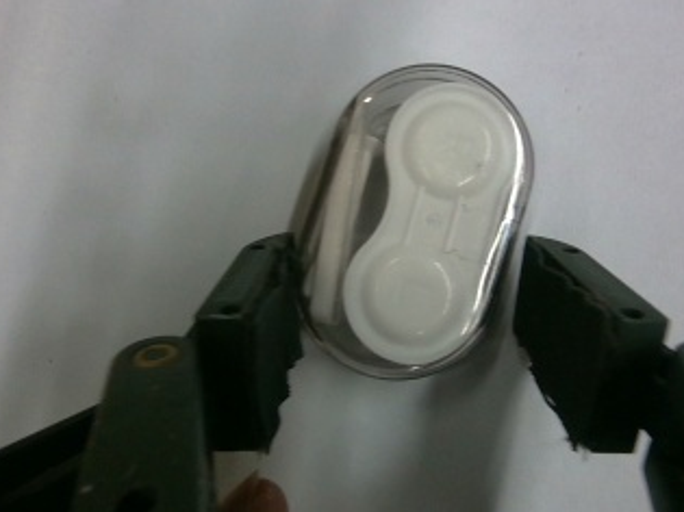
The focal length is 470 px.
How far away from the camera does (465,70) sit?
11.2 centimetres

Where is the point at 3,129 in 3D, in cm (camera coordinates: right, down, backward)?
(-8.2, -3.1, -11.7)

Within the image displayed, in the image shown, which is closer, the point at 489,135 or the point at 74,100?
the point at 489,135

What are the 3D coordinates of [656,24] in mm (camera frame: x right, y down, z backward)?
(77, -56, -110)

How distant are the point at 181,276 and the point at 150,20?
0.210 ft

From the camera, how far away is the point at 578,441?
71mm

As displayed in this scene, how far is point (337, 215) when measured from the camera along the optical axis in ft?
0.297

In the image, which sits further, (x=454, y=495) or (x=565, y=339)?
(x=454, y=495)

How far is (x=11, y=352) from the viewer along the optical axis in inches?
4.39

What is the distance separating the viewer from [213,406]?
71 mm

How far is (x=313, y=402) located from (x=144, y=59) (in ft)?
0.301

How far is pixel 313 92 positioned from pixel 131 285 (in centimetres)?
6.2

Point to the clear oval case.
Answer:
(415,220)

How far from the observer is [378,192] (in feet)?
0.298

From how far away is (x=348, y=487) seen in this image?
10.4 cm

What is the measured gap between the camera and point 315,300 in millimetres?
91

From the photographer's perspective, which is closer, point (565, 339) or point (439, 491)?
point (565, 339)

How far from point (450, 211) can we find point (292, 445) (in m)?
0.062
